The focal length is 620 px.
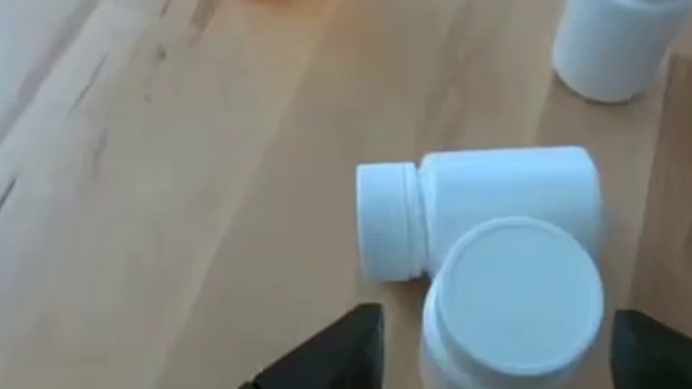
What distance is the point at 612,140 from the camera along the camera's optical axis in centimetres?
21.9

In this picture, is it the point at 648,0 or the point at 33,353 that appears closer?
the point at 648,0

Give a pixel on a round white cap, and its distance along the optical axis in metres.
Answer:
[501, 319], 0.123 metres

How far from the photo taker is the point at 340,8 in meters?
0.256

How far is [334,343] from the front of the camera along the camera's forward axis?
88 mm

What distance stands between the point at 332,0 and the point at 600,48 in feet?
0.359

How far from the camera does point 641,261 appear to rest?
0.197 meters

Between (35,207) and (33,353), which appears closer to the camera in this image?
(33,353)

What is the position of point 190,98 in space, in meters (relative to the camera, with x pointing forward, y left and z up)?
(0.241, 0.055, 0.035)

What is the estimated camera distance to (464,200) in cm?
17.1

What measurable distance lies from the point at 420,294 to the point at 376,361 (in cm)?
10.9

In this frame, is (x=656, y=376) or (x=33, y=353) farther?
(x=33, y=353)

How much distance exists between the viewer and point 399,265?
0.178 meters

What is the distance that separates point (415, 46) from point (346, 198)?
0.070m

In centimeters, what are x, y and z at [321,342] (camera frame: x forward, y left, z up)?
(8.9, 0.3, -2.1)

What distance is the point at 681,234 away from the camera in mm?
199

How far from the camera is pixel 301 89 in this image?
24.0 centimetres
